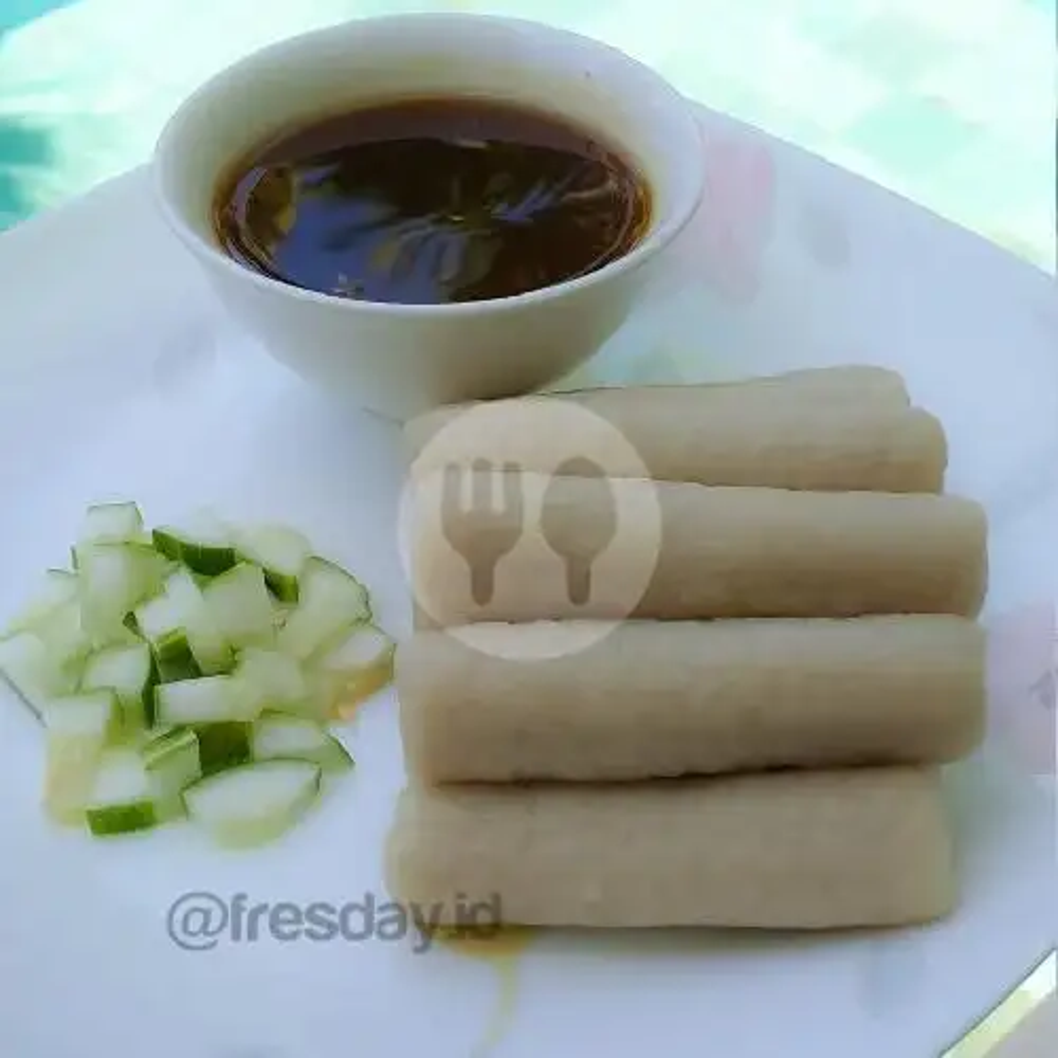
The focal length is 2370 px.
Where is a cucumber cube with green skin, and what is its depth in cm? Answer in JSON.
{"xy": [254, 800], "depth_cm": 38.7}
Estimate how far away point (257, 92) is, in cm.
47.1
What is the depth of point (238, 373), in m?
0.47
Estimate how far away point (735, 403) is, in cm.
41.2
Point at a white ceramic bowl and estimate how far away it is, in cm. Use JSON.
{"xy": [430, 333], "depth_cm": 42.1}
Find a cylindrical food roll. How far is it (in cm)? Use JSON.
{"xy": [688, 697], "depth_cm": 36.9}
